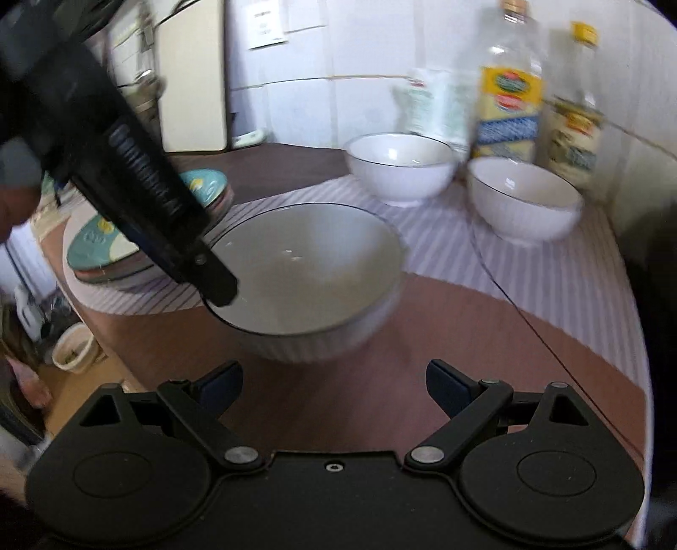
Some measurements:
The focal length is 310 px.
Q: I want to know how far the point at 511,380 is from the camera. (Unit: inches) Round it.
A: 6 in
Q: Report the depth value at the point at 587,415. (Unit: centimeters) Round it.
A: 6 cm
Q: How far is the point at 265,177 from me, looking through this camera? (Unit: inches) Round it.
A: 16 in
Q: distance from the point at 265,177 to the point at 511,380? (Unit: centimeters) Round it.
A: 39 cm
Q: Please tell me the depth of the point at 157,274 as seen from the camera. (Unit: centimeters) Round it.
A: 23 cm
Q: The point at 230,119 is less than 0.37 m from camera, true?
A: no
